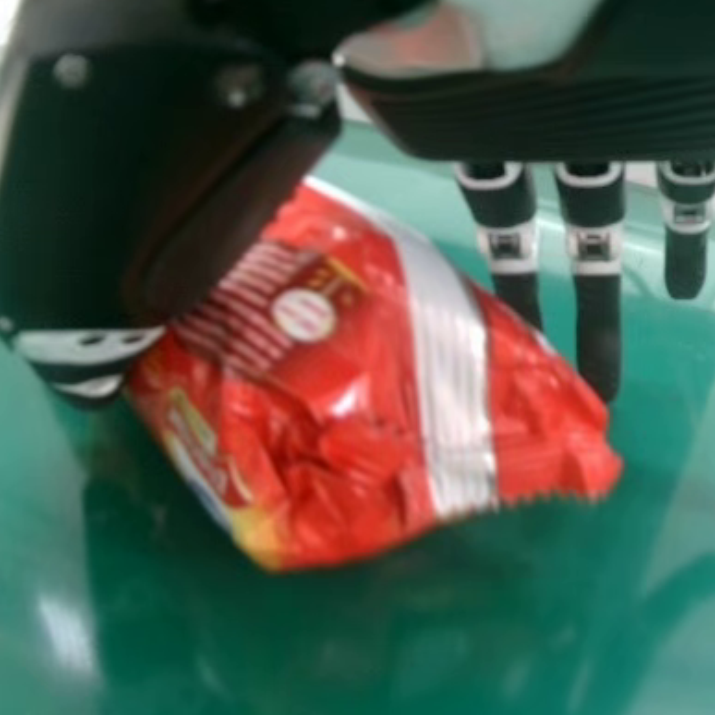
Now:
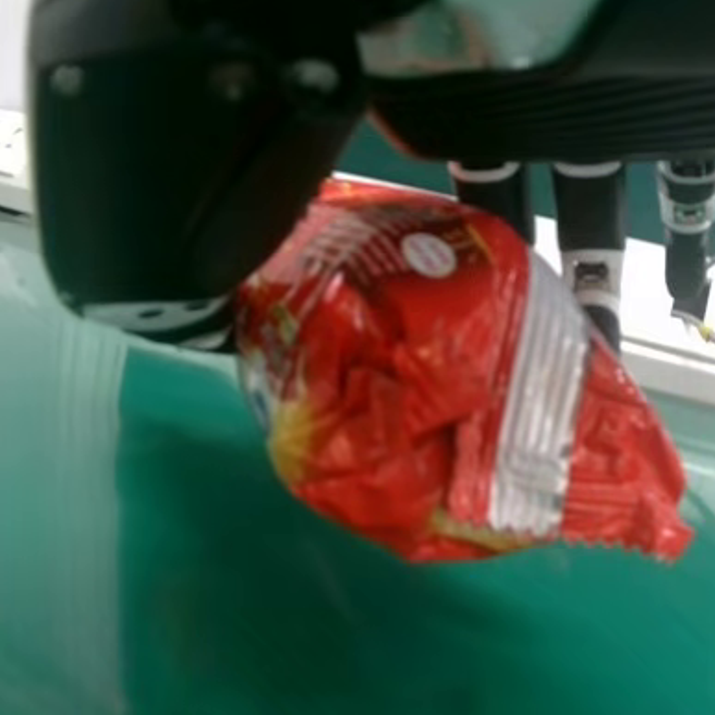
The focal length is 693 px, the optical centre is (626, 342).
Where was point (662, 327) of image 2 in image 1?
hidden
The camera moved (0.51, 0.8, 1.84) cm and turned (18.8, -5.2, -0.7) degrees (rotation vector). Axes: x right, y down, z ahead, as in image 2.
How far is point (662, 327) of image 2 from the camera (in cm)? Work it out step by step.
In image 1: hidden, so can't triangulate
Depth by eye ~ 43.7 cm
